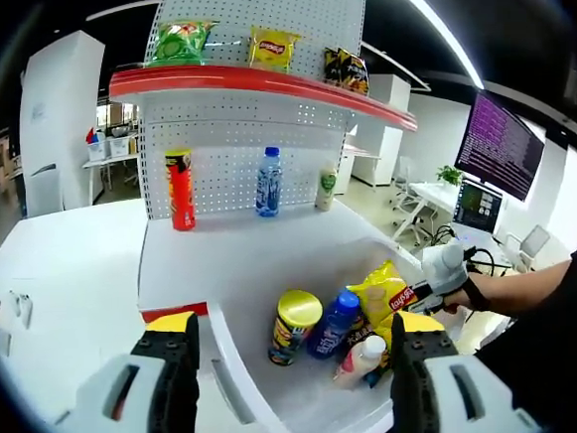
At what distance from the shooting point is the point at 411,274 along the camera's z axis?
1.303ft

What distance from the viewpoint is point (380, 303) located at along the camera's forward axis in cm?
33.2

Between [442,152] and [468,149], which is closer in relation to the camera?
[468,149]

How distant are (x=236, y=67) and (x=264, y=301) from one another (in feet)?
1.281

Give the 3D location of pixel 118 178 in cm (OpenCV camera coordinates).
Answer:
(-341.6, -75.6, 312.2)

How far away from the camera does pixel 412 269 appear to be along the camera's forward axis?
15.57 inches

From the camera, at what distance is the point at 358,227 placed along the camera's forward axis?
65.7 cm

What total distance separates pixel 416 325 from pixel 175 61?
16.32 inches

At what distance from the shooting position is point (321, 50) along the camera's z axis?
1.739 ft

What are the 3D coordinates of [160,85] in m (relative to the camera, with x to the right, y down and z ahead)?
(-0.179, -0.179, 0.207)

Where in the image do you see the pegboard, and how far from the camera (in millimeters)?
(218,158), 580 millimeters

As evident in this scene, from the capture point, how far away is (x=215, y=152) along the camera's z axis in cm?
56.6

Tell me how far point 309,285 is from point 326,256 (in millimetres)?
68

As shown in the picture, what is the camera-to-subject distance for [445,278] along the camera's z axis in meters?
0.233

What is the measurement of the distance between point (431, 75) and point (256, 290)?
486.5cm

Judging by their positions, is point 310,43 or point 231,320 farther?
point 310,43

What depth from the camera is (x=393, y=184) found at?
15.260 feet

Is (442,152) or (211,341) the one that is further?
(442,152)
